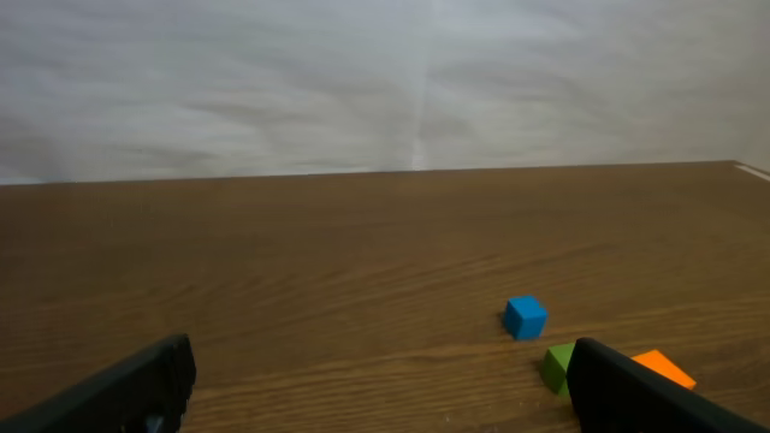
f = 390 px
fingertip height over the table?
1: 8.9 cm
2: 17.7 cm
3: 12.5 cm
2
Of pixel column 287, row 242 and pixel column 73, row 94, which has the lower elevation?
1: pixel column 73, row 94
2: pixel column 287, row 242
2
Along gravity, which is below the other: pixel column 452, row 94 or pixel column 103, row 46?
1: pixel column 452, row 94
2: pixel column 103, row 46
1
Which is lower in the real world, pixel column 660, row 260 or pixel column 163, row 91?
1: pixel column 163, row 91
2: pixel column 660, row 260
2
